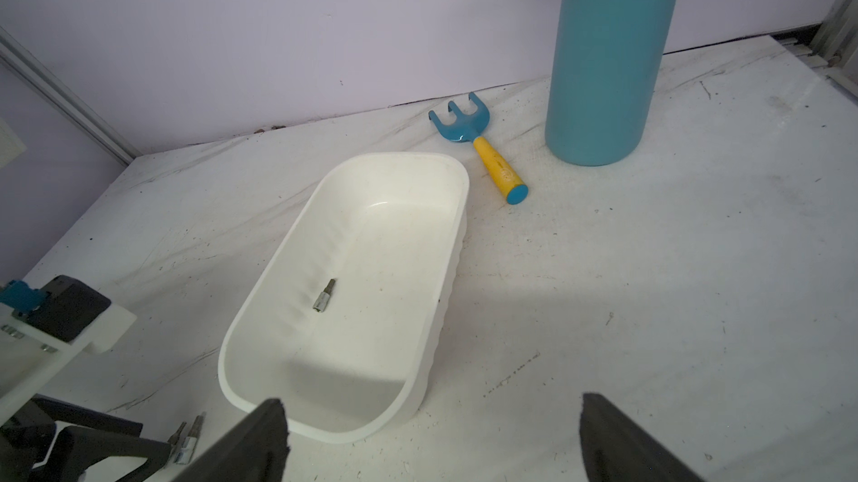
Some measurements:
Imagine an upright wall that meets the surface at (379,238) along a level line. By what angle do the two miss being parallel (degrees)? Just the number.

90

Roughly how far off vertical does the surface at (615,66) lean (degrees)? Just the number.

2

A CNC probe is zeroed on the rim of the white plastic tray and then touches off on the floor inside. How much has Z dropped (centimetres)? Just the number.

6.3

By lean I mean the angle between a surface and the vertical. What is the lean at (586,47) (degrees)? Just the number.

2

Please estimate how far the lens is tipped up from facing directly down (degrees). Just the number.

40

